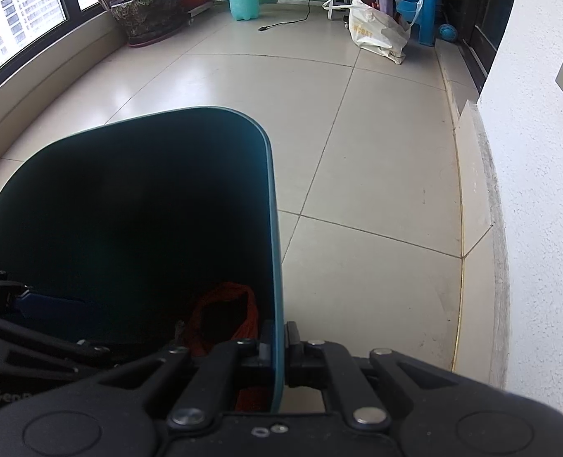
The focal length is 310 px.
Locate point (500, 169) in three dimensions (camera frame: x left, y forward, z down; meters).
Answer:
(-0.341, 0.386, -0.102)

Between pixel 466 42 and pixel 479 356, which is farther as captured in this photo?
pixel 466 42

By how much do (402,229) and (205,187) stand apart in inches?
13.91

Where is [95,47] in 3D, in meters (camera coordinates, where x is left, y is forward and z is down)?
(0.756, 0.919, -0.763)

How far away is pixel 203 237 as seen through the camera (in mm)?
275

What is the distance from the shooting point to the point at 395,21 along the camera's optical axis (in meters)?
0.759

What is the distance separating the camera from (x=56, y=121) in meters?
0.737

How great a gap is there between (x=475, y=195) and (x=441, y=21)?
34.97 inches

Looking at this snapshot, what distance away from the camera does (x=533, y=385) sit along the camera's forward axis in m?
0.187

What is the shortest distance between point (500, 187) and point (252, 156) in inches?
15.82

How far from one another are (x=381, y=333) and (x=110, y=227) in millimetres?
351

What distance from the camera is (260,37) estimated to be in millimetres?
933

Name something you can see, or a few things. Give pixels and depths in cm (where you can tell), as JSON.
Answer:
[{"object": "white shopping bag", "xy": [378, 27], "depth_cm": 75.1}, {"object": "plant pot", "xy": [151, 11]}, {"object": "white wall", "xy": [554, 221]}]

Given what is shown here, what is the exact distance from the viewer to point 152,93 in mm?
745

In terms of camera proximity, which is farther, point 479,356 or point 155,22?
point 155,22

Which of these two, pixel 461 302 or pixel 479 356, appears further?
pixel 461 302

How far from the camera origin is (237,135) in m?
0.182

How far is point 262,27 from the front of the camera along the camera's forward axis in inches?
39.42
